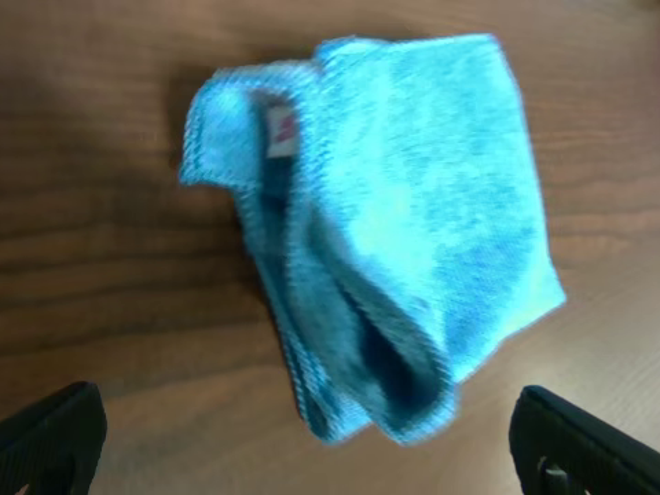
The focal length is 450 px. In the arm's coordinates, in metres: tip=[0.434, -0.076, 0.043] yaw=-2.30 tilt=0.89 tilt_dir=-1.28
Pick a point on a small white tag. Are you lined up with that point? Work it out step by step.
Small white tag: at (279, 114)
Spot straight below the gripper: (202, 392)
Gap right in the image ≈ 0.005 m
Gap up in the image ≈ 0.082 m
Image right, in the arm's axes = (cos(yaw), sin(yaw)) = (cos(-2.30), sin(-2.30)) = (-0.666, -0.746)
Image up, in the arm's axes = (-sin(yaw), cos(yaw)) = (0.746, -0.666)
Move = gap right × image right + gap up × image up = 0.005 × (-0.666, -0.746) + 0.082 × (0.746, -0.666) = (0.058, -0.058) m
Target = tip + move = (0.434, -0.076) + (0.058, -0.058) = (0.492, -0.134) m
Length of the move = √(0.058² + (-0.058)²) = 0.082 m
Lined up (within 0.02 m)? 0.082 ≥ 0.02, so no
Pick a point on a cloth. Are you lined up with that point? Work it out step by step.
Cloth: at (362, 143)
Spot straight below the gripper: (202, 392)
Gap right in the image ≈ 0.027 m
Gap up in the image ≈ 0.074 m
Image right, in the arm's axes = (cos(yaw), sin(yaw)) = (cos(-2.30), sin(-2.30)) = (-0.666, -0.746)
Image up, in the arm's axes = (-sin(yaw), cos(yaw)) = (0.746, -0.666)
Move = gap right × image right + gap up × image up = 0.027 × (-0.666, -0.746) + 0.074 × (0.746, -0.666) = (0.037, -0.069) m
Target = tip + move = (0.434, -0.076) + (0.037, -0.069) = (0.471, -0.145) m
Length of the move = √(0.037² + (-0.069)²) = 0.078 m
Lined up (within 0.02 m)? 0.078 ≥ 0.02, so no
